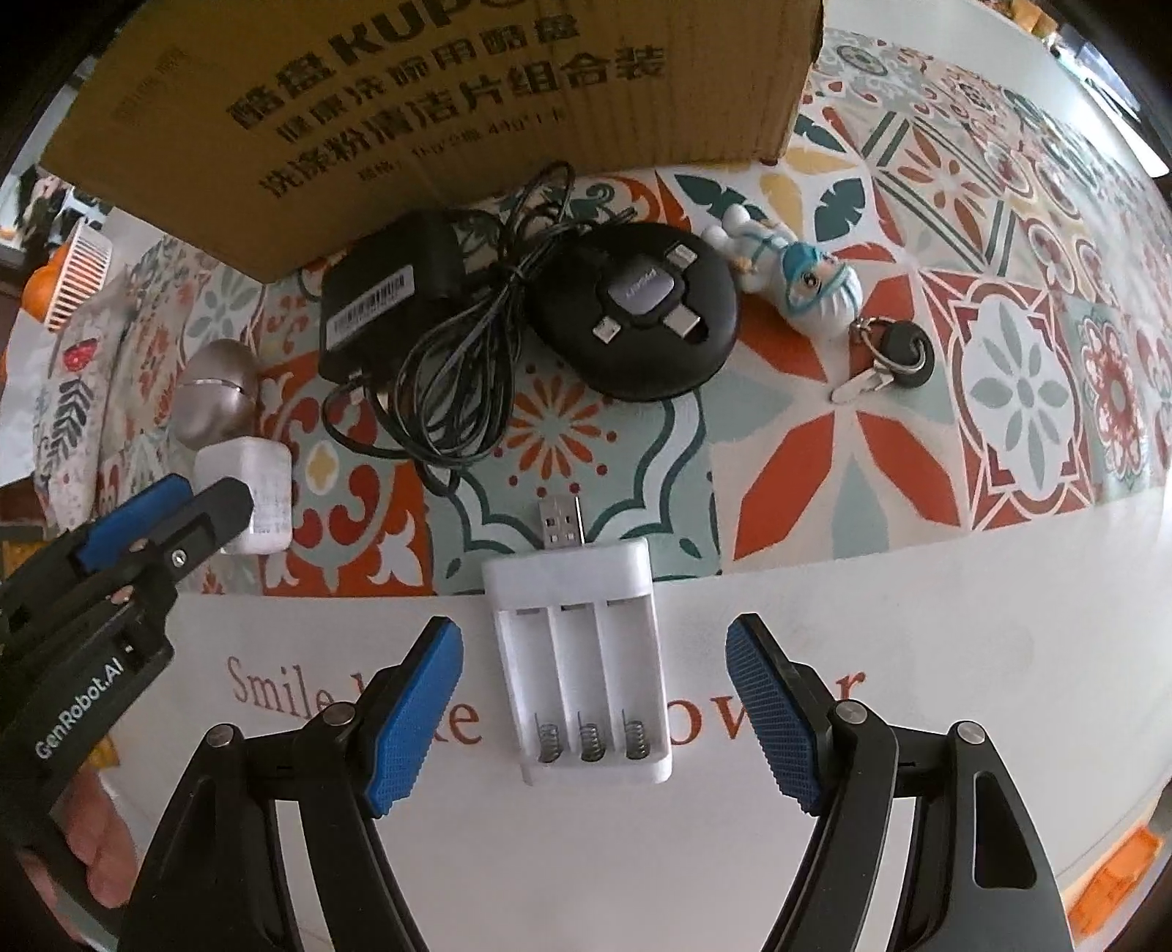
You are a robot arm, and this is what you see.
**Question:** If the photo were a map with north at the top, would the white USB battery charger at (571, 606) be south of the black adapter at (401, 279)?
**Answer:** yes

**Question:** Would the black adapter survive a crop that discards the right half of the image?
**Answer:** yes

